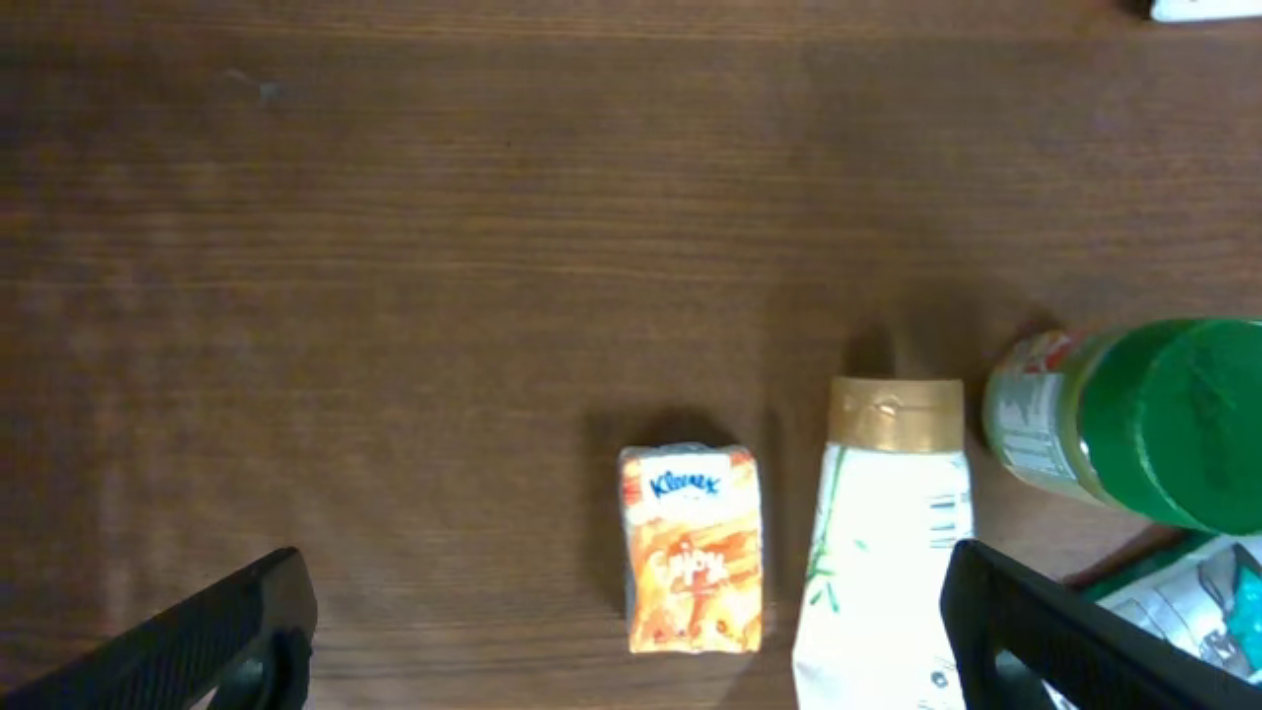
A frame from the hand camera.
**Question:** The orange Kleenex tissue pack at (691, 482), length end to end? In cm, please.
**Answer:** Around 7.7 centimeters.

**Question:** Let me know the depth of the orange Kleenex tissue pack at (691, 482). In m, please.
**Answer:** Around 0.242 meters.

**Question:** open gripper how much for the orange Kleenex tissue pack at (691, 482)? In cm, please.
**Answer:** Around 5.1 centimeters.

